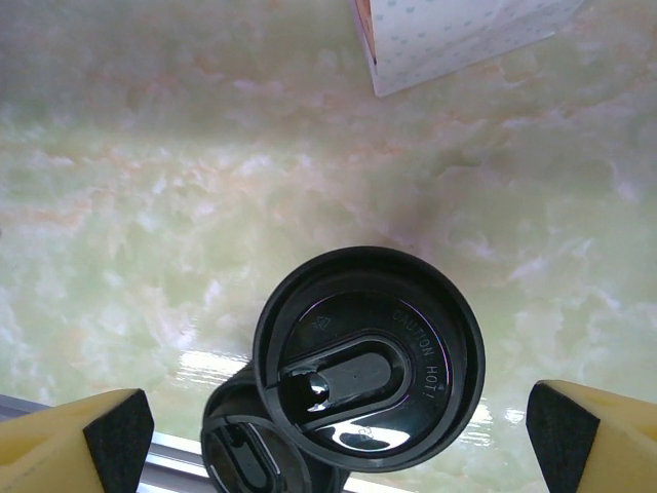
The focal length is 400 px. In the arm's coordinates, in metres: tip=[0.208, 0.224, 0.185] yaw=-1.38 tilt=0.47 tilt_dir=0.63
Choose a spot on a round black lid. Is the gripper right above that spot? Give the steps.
Round black lid: pixel (370, 354)
Spot straight below the gripper: (367, 349)
Error right in the picture ~ 0.001 m
Error up in the picture ~ -0.002 m
Picture right, in the arm's axes = (cos(yaw), sin(yaw)) = (cos(-1.38), sin(-1.38)) = (0.190, -0.982)
Picture up, in the arm's axes = (-sin(yaw), cos(yaw)) = (0.982, 0.190)
Move = error right * picture right + error up * picture up = 0.001 * (0.190, -0.982) + (-0.002) * (0.982, 0.190) = (-0.002, -0.001) m
Goal = tip + move = (0.208, 0.224) + (-0.002, -0.001) = (0.206, 0.223) m
Length of the move = sqrt((-0.002)**2 + (-0.001)**2) = 0.002 m
Lined up (within 0.02 m)? 0.002 < 0.02, so yes
